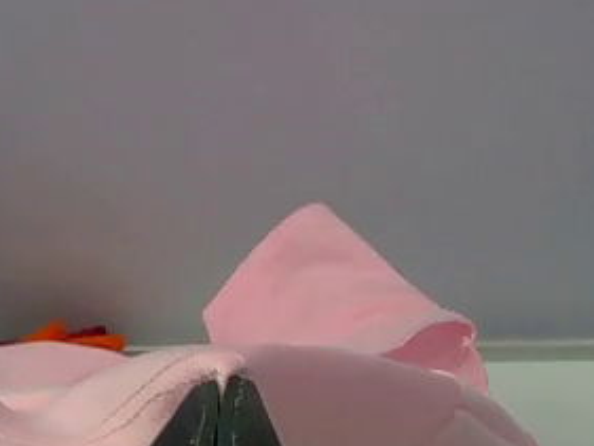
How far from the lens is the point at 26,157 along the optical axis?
89.5 cm

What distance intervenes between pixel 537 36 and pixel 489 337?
0.344m

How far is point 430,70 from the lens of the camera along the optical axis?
702mm

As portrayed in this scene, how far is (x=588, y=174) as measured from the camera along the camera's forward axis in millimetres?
728

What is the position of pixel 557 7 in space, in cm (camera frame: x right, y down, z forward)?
(19.2, -15.8, 64.0)

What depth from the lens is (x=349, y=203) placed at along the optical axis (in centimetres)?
81.9

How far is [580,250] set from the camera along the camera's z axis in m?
0.783

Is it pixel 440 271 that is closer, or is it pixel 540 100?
pixel 540 100

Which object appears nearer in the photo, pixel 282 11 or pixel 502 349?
pixel 282 11

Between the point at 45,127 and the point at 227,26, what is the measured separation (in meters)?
0.250

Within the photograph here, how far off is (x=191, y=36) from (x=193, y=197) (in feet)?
0.612

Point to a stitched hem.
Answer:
(153, 396)

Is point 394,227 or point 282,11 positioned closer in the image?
point 282,11

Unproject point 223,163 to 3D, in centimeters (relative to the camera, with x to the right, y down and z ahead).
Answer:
(-7.4, -5.7, 83.0)

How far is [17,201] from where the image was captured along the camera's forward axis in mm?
945

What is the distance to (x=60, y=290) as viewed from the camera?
1.035 metres

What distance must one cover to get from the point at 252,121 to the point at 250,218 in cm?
12.3

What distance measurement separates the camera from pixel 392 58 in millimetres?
704
